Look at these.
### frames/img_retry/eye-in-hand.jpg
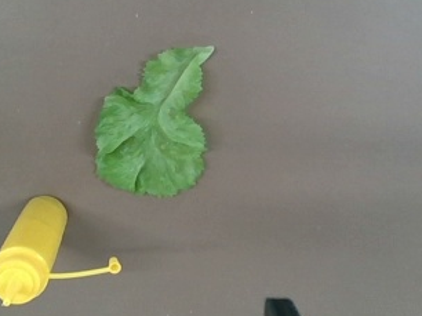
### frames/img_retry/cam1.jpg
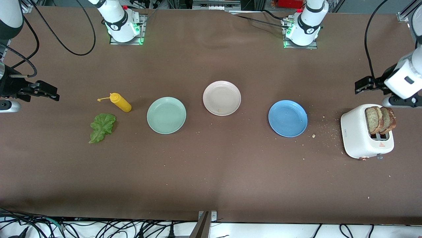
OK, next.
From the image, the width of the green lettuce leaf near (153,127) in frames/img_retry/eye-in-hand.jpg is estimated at 9.9 cm.
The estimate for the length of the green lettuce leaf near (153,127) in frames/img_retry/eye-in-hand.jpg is 14.3 cm.
